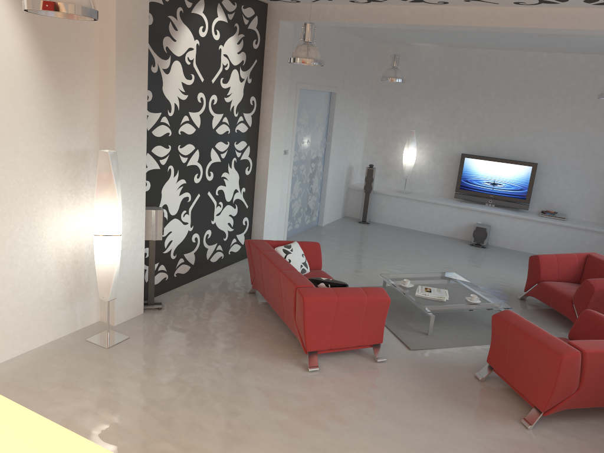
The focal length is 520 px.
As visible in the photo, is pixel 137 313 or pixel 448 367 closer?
pixel 448 367

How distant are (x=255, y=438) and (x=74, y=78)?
130 inches

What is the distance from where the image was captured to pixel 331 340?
484 cm

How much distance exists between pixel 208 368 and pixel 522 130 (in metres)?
7.67

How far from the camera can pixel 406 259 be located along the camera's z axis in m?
8.33

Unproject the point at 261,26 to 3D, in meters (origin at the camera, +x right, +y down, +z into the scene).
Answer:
(-0.54, -2.61, 6.83)

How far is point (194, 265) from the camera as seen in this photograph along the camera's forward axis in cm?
654

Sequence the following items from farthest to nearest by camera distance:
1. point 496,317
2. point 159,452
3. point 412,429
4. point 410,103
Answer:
point 410,103 > point 496,317 > point 412,429 > point 159,452

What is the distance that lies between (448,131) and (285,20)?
4.73m

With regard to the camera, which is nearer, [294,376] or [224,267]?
[294,376]

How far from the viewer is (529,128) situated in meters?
9.61

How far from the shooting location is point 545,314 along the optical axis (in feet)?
21.6

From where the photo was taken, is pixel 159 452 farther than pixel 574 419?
No

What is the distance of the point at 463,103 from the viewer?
33.0 ft

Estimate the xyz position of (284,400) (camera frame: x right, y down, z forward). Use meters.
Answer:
(-0.14, 1.41, 4.23)

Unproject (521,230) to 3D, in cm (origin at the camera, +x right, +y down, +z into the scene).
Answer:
(396, 7, 943)

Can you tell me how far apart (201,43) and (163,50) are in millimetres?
636

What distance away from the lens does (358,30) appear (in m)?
8.79

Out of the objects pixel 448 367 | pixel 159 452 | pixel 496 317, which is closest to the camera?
pixel 159 452

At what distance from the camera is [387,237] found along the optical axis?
31.4ft

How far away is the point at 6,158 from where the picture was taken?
13.4 ft

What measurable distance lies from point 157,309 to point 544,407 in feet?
12.6

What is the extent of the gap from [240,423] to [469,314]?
3.52 m
